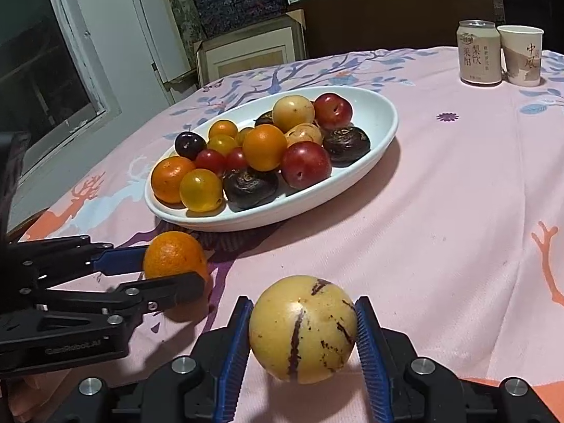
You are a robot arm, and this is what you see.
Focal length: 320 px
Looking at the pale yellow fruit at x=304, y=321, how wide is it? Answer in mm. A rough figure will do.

Around 37 millimeters across.

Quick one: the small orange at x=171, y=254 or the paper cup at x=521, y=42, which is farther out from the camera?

Looks like the paper cup.

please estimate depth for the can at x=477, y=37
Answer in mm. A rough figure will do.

I'd say 329 millimeters.

